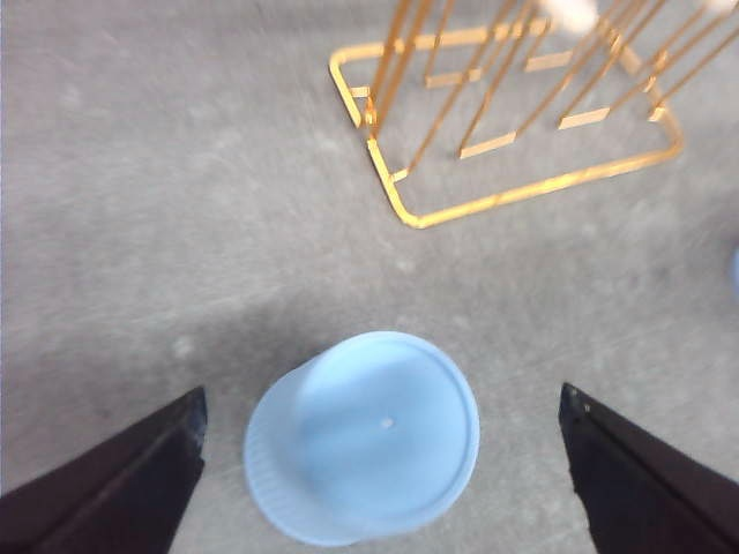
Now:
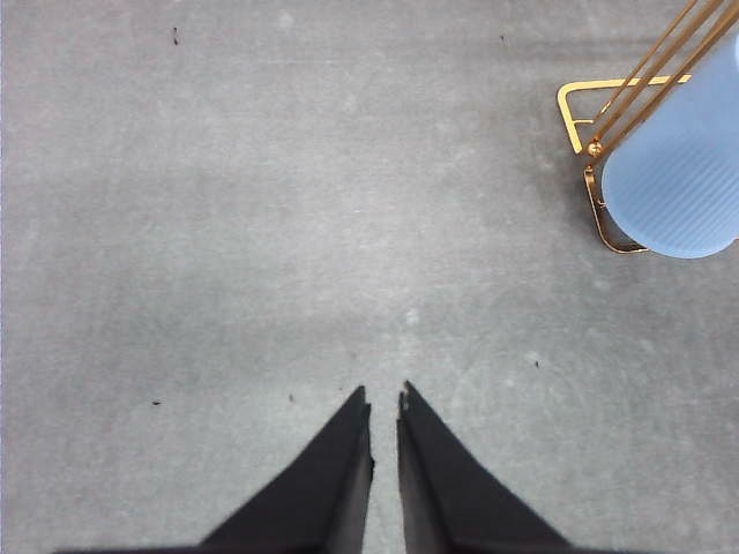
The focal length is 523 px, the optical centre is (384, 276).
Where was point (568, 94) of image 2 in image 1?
[341, 63]
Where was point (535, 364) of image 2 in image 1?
hidden
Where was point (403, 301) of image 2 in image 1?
[169, 329]
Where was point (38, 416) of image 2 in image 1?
out of view
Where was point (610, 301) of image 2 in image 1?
[416, 282]
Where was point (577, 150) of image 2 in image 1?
[358, 123]
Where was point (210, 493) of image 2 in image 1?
out of view
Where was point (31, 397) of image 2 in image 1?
out of view
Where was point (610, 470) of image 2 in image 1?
hidden
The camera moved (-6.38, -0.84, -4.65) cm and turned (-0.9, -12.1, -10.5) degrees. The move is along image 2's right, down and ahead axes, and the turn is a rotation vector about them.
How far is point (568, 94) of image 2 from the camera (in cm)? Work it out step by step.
Same point in image 1: (341, 63)
Lens distortion: small
Corrected for the turn = (341, 63) rotated by (0.9, 12.1, 10.5) degrees = (493, 56)
Shift in x = 493 - 568 = -75 px
Pixels from centre = 493 - 384 = 109 px
Depth = (focal length * move right - pixels from centre * move ahead) / shift = (523 * (-6.38) - 109 * (-4.65)) / (-75) = (-3336.74 - (-506.85)) / (-75) = -2829.89 / (-75) = 37.7 cm
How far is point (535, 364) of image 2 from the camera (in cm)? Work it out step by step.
Same point in image 1: hidden, so can't triangulate
Estimated depth ~ 31.8 cm
